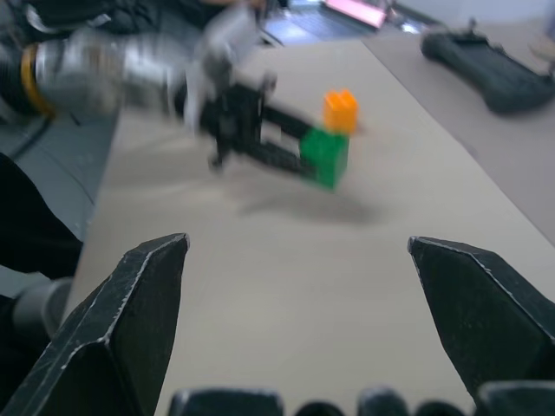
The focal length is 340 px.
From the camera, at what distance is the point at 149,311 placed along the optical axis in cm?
7.0

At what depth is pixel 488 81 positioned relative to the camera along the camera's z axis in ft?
1.416

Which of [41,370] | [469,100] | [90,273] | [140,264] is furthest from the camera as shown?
[469,100]

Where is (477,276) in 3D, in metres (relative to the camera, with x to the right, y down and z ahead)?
(0.043, 0.015, 0.073)

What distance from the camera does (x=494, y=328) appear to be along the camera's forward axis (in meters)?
0.068

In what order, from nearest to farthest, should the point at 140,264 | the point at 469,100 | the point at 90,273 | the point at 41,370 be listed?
the point at 41,370, the point at 140,264, the point at 90,273, the point at 469,100

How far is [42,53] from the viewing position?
1.045 ft

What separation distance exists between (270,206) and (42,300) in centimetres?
29.8

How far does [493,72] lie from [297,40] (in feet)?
1.673

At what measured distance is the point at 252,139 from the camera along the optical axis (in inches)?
11.71

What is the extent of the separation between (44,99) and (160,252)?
1.120 feet

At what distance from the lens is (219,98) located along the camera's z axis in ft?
0.967

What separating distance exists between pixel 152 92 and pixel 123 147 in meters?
0.101

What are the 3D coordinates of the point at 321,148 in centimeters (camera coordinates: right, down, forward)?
(3.9, -4.9, 28.8)

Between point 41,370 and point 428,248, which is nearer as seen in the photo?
point 41,370

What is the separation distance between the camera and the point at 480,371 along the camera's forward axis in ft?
0.238

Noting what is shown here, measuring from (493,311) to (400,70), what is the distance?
0.543 meters

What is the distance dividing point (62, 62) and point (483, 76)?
1.600 ft

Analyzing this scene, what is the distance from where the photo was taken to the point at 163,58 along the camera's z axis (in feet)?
1.061

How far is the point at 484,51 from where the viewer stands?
1.710ft

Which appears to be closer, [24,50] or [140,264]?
[140,264]

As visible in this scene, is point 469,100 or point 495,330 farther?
point 469,100

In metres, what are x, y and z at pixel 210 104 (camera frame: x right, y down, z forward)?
(-0.055, -0.089, 0.295)
